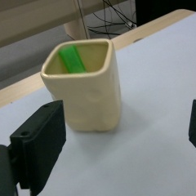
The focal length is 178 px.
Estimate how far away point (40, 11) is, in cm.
145.9
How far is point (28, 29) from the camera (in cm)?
147.9
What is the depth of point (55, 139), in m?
0.09
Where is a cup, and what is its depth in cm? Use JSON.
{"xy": [85, 98], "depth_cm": 21.6}
